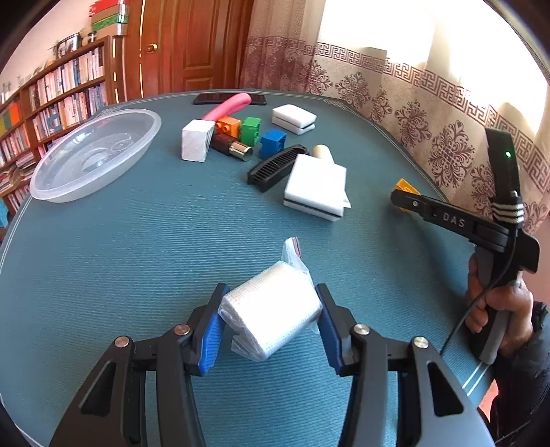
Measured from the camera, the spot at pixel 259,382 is 11 cm away.
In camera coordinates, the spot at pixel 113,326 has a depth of 11 cm.
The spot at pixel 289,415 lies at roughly 9 cm from the camera.
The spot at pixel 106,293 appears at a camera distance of 12 cm.
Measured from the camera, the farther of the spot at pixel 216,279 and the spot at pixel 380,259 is the spot at pixel 380,259.
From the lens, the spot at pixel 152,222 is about 17 cm away.
